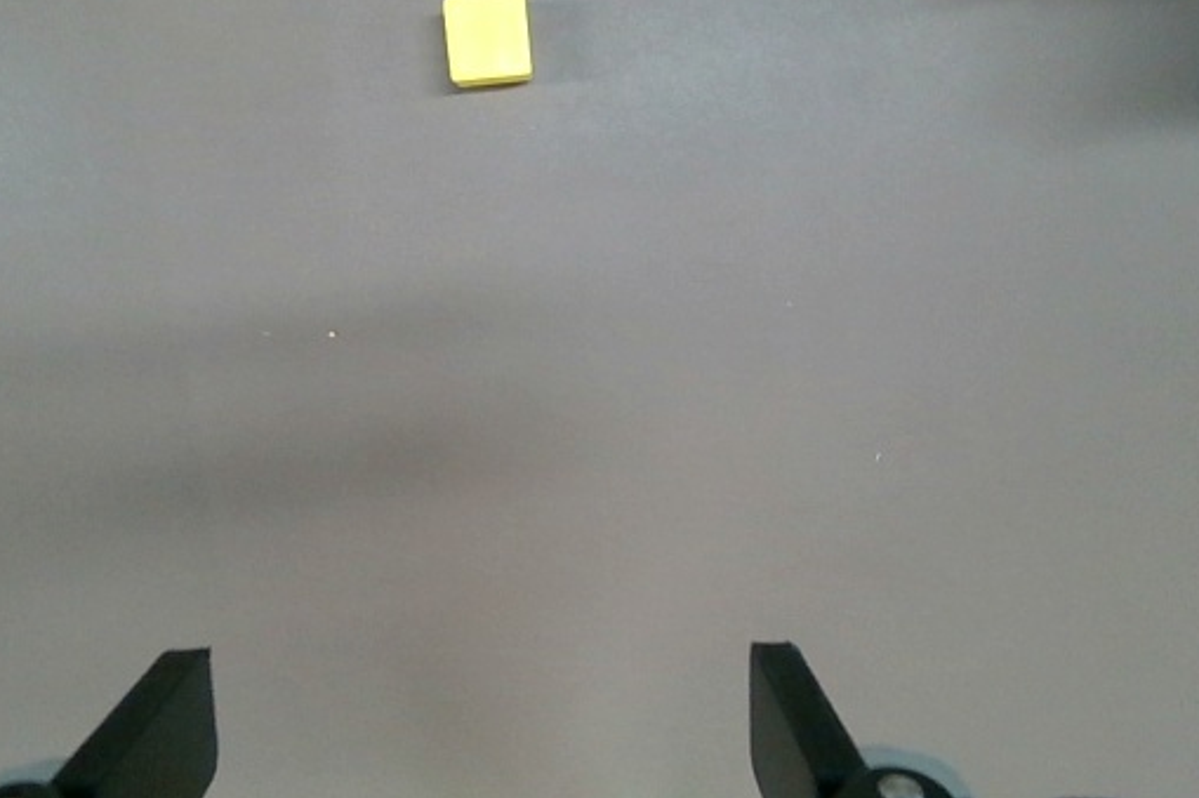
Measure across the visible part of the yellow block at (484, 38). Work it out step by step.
Physical size ≈ 4.8 cm
Opposite edges: (448, 42), (528, 35)
Size in pixels = √((528 - 448)² + (42 - 35)²) = 80 px
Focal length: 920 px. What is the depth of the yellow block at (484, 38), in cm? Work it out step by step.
Distance from the camera = focal length · physical size / size in pixels = 920 · 4.8 / 80 = 55.2 cm
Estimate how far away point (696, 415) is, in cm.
64.0
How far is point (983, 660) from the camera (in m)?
0.673
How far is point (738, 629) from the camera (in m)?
0.668
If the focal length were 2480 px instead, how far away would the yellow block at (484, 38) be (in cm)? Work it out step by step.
Distance from the camera = focal length · physical size / size in pixels = 2480 · 4.8 / 80 = 148.8 cm
